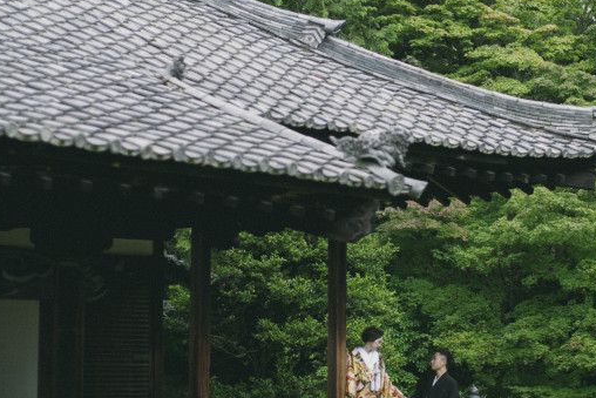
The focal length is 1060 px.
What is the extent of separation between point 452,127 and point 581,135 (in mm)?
1135

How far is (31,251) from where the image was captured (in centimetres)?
638

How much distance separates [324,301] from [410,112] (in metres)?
6.31

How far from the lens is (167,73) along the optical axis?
314 inches

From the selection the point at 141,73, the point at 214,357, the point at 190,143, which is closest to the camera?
the point at 190,143

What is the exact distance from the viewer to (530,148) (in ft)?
28.0

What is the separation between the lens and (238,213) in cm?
745

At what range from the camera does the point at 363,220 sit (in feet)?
21.9

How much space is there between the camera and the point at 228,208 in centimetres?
701

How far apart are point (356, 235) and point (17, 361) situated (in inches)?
147

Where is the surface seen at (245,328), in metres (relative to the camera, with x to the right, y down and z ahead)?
(-0.71, 1.78, 15.11)

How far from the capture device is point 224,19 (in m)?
10.1

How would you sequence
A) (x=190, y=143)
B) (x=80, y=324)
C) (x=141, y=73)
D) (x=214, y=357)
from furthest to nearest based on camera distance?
(x=214, y=357) > (x=80, y=324) > (x=141, y=73) > (x=190, y=143)

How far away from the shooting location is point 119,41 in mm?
8551

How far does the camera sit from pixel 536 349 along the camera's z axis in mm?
15370

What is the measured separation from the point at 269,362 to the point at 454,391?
5.83m

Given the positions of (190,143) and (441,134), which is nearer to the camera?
(190,143)

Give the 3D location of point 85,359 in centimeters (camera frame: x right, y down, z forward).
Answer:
(-189, 143, 993)

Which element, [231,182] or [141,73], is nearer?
[231,182]

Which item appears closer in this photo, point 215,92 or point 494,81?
point 215,92

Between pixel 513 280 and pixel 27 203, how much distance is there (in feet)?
38.5

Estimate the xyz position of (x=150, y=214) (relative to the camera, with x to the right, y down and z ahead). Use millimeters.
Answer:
(-924, 91, 6902)

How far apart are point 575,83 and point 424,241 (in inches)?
142
